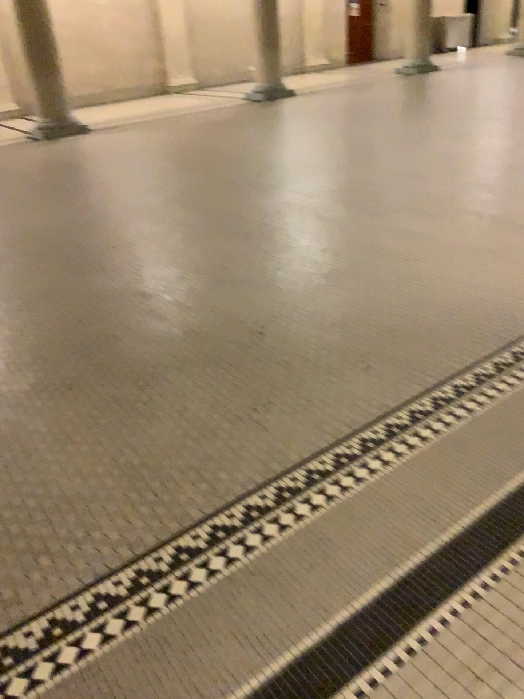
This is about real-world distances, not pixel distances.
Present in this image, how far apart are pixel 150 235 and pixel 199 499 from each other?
280cm

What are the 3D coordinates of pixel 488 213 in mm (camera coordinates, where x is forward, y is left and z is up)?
(4141, -1627, 921)

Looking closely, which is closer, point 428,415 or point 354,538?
point 354,538

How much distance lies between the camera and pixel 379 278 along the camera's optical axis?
3.28m

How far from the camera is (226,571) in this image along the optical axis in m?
1.59

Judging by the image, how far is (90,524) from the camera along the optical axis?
179 cm

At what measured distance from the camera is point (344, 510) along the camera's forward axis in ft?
5.77

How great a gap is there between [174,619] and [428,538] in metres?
0.72

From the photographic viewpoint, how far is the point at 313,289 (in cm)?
320

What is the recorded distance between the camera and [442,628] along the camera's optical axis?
1395 mm

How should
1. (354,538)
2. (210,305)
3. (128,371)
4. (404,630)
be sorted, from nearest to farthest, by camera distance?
(404,630)
(354,538)
(128,371)
(210,305)

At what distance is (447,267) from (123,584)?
2529 millimetres

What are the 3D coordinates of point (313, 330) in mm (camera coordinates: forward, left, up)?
(2779, -254, 55)

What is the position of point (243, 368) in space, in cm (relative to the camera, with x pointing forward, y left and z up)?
(253, 8, -12)

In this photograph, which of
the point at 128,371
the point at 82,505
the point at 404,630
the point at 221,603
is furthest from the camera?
the point at 128,371

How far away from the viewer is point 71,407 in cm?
238

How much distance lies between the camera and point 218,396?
2367 mm

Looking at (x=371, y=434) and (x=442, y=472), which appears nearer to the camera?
(x=442, y=472)

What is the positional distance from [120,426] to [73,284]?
63.0 inches

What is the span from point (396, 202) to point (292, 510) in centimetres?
335

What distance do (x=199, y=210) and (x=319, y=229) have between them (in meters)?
1.11

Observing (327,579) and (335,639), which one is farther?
(327,579)

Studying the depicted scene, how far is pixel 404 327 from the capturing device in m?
2.73
